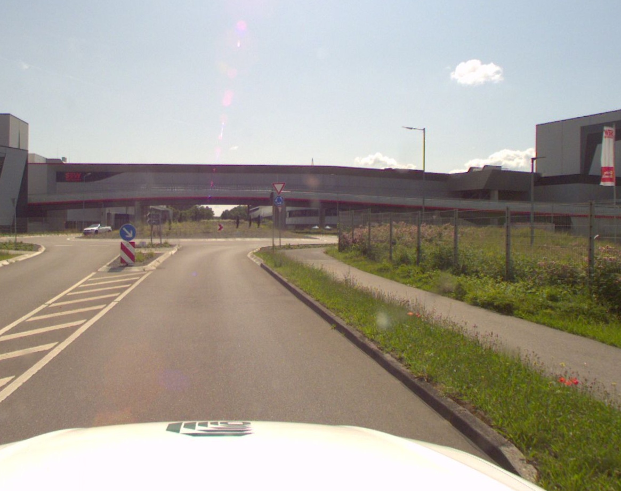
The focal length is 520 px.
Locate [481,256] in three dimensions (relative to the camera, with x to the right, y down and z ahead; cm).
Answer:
(392, 23, 1377)

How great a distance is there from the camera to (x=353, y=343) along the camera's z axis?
6764mm

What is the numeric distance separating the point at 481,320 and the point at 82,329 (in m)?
6.38

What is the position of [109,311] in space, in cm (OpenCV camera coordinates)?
(-365, 117, 880)

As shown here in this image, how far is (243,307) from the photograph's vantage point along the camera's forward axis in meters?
9.59

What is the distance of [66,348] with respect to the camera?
5897 mm

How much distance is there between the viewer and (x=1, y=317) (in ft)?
25.7

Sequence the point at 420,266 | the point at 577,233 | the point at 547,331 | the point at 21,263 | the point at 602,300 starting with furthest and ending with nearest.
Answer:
the point at 21,263 > the point at 420,266 > the point at 577,233 > the point at 602,300 > the point at 547,331

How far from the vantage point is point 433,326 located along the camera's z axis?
23.1 feet

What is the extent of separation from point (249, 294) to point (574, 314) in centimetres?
573

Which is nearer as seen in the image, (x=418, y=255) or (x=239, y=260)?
(x=418, y=255)

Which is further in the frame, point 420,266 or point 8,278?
point 420,266

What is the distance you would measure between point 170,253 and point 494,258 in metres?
16.2

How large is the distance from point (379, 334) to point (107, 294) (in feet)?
22.4

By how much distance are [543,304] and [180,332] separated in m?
6.56

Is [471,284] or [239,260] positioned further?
[239,260]

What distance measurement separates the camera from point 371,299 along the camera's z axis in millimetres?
9335

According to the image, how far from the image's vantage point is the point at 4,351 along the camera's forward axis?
18.7ft

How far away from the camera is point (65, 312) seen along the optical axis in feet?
27.6

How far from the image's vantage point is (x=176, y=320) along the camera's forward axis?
7831 millimetres

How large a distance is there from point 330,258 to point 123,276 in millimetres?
11088

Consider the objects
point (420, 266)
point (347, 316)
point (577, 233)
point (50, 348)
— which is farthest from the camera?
point (420, 266)

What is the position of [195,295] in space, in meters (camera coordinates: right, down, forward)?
(-2.53, 1.06, 10.84)
